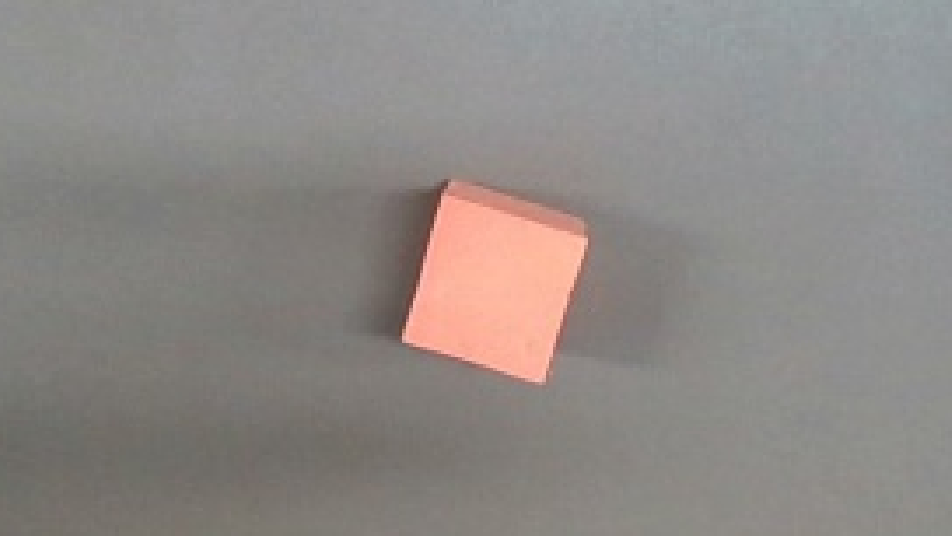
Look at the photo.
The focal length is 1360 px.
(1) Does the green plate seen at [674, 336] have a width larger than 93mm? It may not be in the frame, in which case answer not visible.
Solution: not visible
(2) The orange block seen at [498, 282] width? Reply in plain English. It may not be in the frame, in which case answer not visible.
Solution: Something like 59mm.
